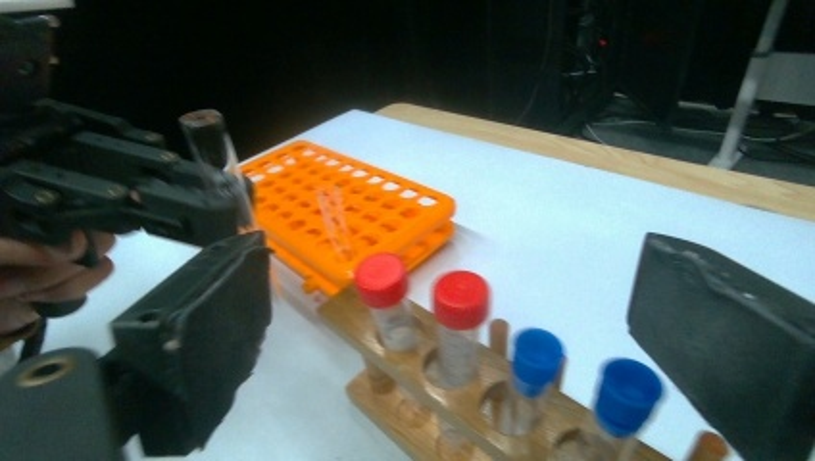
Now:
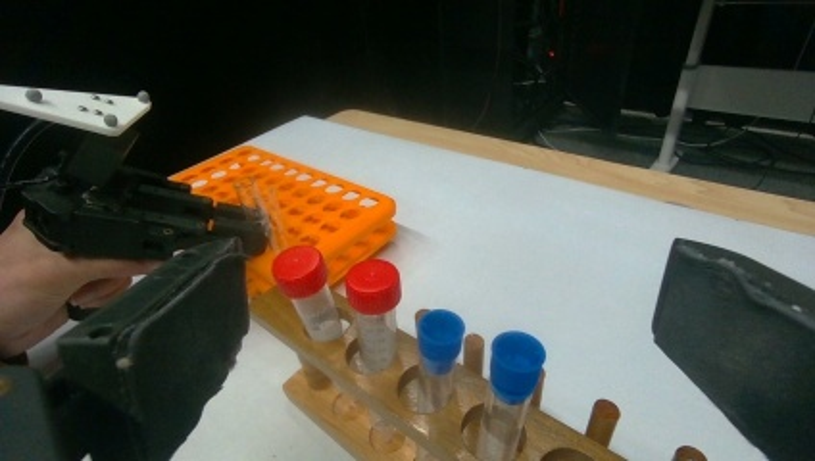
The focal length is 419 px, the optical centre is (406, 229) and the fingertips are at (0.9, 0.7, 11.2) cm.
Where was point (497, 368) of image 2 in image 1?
[606, 398]
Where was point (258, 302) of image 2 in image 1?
[328, 305]
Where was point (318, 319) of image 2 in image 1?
[393, 328]
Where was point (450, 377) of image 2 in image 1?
[541, 399]
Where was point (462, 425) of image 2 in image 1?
[551, 449]
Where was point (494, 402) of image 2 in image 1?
[596, 432]
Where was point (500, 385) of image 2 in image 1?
[607, 415]
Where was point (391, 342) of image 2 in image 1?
[472, 357]
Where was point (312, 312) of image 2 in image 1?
[388, 321]
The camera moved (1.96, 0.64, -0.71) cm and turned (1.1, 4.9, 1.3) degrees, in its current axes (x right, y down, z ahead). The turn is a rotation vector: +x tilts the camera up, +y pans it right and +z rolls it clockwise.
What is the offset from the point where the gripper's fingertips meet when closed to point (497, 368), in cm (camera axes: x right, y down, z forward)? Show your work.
Same point in image 1: (606, 398)
Lens distortion: small
Without the rotation = (606, 398) rotated by (-1.1, -4.9, -1.3) degrees = (569, 397)
Disparity in x = 569 - 497 = 72 px
Pixels from centre = 569 - 406 = 163 px
Depth = (focal length * move right - pixels from centre * move ahead) / disparity = (419 * 1.96 - 163 * (-0.71)) / 72 = (821.24 - (-115.73)) / 72 = 936.97 / 72 = 13.0 cm
Right of the camera = (x - centre x) * depth / focal length = (497 - 406) * 13.0 / 419 = 2.8 cm
Down from the camera = (y - centre y) * depth / focal length = (368 - 229) * 13.0 / 419 = 4.3 cm
Offset = (right, down, depth) - fingertips = (2.8, 4.3, 13.0) - (0.9, 0.7, 11.2) = (1.9, 3.6, 1.8) cm
If I closed now, would that point be between the fingertips? no
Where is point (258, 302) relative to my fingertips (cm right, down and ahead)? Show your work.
Same point in image 1: (328, 305)
Lens distortion: small
Without the rotation = (328, 305) rotated by (-1.1, -4.9, -1.3) degrees = (292, 317)
Disparity in x = 292 - 258 = 34 px
Pixels from centre = 292 - 406 = -114 px
Depth = (focal length * move right - pixels from centre * move ahead) / disparity = (419 * 1.96 - (-114) * (-0.71)) / 34 = (821.24 - 80.94) / 34 = 740.3 / 34 = 21.8 cm
Right of the camera = (x - centre x) * depth / focal length = (258 - 406) * 21.8 / 419 = -7.7 cm
Down from the camera = (y - centre y) * depth / focal length = (302 - 229) * 21.8 / 419 = 3.8 cm
Offset = (right, down, depth) - fingertips = (-7.7, 3.8, 21.8) - (0.9, 0.7, 11.2) = (-8.6, 3.1, 10.6) cm
If I closed now, would that point be between the fingertips? no
